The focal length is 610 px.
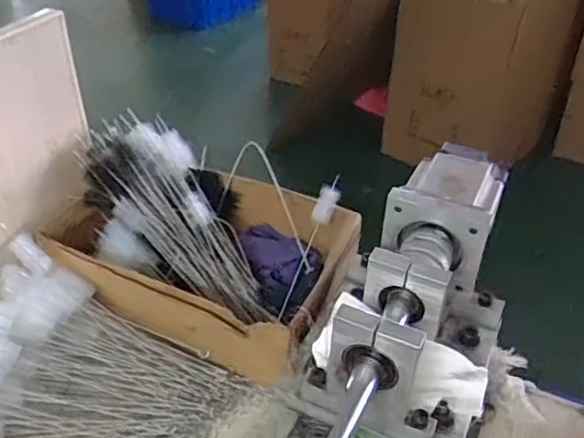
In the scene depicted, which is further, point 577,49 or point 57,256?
point 577,49

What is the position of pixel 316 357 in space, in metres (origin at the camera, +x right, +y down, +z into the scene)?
(0.019, 0.109, 0.484)

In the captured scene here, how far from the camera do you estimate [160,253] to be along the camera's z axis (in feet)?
2.02

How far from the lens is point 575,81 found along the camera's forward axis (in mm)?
2322

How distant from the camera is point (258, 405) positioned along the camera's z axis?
56.3cm

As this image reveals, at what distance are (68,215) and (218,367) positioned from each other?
0.24m

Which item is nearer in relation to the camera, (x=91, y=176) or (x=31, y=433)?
(x=31, y=433)

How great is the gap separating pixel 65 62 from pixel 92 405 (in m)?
0.33

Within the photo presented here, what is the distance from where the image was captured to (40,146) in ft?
1.99

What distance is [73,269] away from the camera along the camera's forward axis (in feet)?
1.91

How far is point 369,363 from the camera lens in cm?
42.0

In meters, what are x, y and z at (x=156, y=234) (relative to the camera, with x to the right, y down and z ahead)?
(-0.136, 0.016, 0.618)

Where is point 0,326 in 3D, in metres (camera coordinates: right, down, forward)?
(-0.246, 0.090, 0.518)

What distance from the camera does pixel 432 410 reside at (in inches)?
18.35

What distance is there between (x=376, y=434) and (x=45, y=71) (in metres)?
0.44

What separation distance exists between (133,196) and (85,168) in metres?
0.06

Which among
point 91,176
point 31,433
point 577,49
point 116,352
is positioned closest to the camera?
point 31,433

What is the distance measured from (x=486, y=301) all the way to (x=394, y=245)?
94 millimetres

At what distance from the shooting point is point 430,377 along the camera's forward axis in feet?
1.58

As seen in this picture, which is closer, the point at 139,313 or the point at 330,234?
the point at 139,313

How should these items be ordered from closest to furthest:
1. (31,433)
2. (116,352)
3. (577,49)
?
(31,433)
(116,352)
(577,49)

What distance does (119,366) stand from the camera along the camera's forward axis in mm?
546

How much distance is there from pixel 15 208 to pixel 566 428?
0.55 meters
